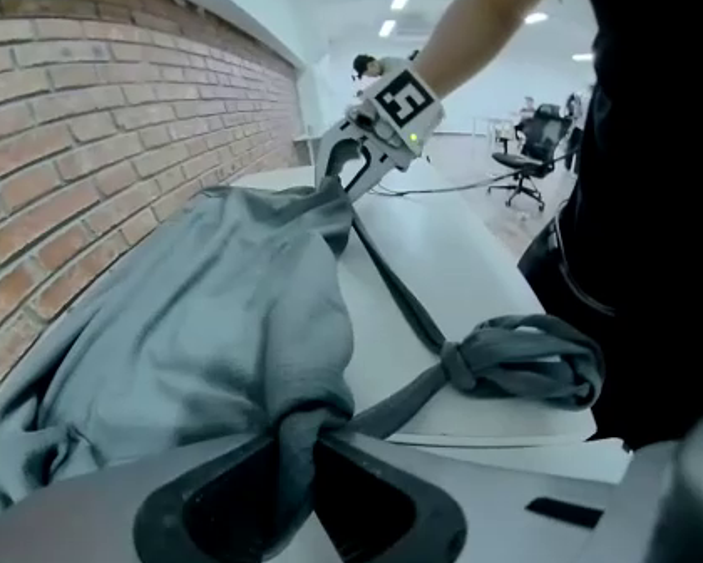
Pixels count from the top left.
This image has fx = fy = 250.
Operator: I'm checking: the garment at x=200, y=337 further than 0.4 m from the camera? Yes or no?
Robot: No
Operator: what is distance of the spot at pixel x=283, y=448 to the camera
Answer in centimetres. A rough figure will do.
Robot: 9 cm
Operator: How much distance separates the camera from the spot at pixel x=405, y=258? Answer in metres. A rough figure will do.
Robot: 0.29 m
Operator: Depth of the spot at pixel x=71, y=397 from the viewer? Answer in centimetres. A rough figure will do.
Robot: 10 cm
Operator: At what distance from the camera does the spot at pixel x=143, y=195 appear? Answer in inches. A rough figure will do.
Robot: 18 in
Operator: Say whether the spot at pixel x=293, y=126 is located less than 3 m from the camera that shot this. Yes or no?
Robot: Yes
